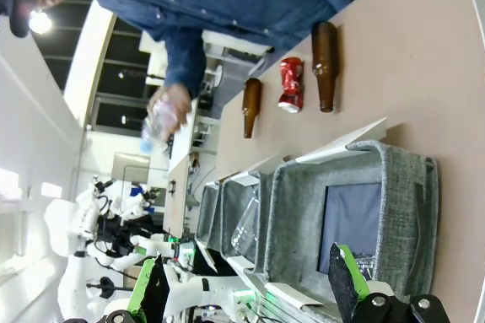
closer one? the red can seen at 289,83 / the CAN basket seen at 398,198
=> I'd say the CAN basket.
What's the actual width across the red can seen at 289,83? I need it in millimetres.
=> About 50 millimetres, judging by the image.
